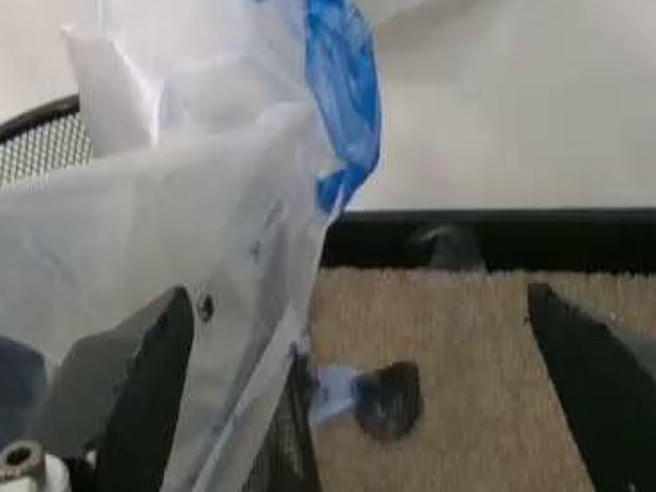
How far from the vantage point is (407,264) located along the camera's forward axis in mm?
553

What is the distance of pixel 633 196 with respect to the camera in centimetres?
47.6

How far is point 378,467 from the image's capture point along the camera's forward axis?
452 mm

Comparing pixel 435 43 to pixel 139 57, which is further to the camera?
pixel 435 43

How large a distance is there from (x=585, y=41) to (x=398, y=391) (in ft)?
0.79

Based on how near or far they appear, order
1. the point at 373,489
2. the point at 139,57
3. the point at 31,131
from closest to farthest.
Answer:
the point at 139,57
the point at 31,131
the point at 373,489

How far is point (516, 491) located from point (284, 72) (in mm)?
310

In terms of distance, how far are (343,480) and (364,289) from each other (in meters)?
0.15

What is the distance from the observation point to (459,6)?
1.403 ft

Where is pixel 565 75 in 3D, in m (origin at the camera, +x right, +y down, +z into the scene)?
(0.172, -0.092, 0.438)

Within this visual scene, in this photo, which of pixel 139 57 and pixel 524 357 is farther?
pixel 524 357

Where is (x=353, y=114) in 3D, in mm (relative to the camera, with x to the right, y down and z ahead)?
(11, -44, 268)

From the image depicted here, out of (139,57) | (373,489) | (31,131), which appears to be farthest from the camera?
(373,489)

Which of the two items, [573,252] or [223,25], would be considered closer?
[223,25]

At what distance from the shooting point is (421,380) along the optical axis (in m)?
0.49

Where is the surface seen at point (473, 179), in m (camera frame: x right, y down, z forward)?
(0.122, -0.042, 0.503)

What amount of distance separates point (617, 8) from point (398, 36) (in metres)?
0.15

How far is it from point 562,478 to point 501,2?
0.26m

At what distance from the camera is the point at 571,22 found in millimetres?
418

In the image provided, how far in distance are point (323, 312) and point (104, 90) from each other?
13.98 inches

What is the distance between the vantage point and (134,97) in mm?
204

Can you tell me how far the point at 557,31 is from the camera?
1.389 feet

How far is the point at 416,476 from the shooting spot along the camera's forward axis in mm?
442
